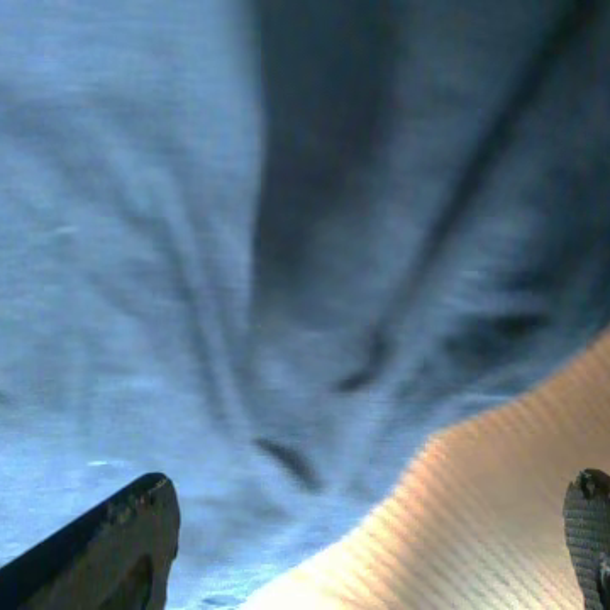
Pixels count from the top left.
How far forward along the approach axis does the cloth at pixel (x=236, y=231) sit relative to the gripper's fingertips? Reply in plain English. The approach depth from the fingertips to the cloth at pixel (x=236, y=231) is about 0.059m.
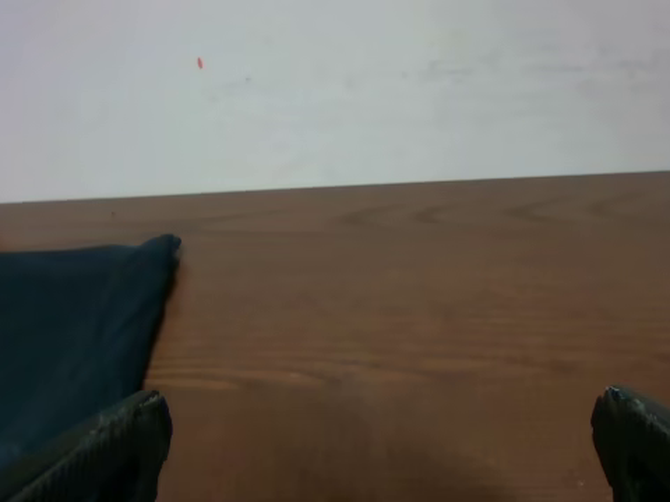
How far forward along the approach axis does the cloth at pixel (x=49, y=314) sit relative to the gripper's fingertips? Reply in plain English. The approach depth from the fingertips to the cloth at pixel (x=49, y=314) is about 0.241m.
